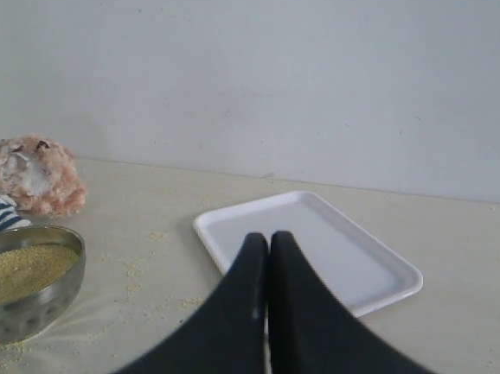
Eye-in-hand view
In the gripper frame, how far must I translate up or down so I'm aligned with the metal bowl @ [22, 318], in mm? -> 192mm down.
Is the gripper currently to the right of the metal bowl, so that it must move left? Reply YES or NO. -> YES.
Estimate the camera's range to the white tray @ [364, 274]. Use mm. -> Approx. 486mm.
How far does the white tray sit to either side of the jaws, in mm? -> 110mm right.
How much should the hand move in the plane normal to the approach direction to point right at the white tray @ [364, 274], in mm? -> 110mm right and 231mm down.
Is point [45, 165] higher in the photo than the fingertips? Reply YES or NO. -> YES.
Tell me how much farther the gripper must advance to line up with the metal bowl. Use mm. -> Approx. 194mm.
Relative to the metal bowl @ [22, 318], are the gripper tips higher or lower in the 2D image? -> Higher.
